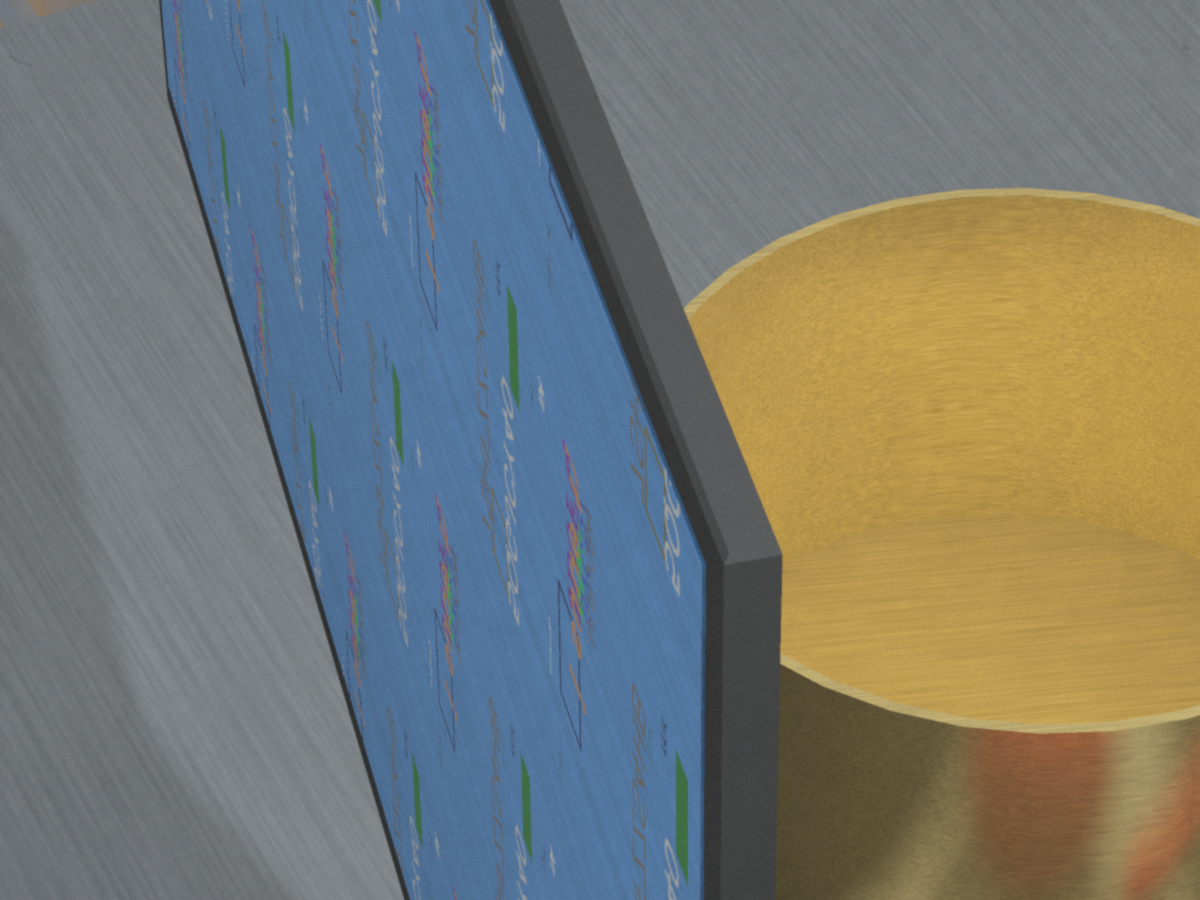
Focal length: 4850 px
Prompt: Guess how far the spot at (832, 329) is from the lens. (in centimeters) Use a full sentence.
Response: The spot at (832, 329) has a depth from the camera of 128.3 cm.

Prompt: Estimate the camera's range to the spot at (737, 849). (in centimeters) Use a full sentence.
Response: The photo places the spot at (737, 849) at a depth of 67.2 cm.

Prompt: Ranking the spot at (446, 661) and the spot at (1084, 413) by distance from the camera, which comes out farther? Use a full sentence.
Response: Of the two, the spot at (446, 661) and the spot at (1084, 413), the farther is the spot at (1084, 413).

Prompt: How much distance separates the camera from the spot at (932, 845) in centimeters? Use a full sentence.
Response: Relative to the camera, the spot at (932, 845) sits at a depth of 115.6 cm.

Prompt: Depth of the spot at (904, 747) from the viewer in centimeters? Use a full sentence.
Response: Relative to the camera, the spot at (904, 747) sits at a depth of 113.5 cm.

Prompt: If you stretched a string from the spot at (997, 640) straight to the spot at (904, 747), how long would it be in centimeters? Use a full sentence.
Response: The spot at (997, 640) and the spot at (904, 747) sit about 17.3 cm from each other.

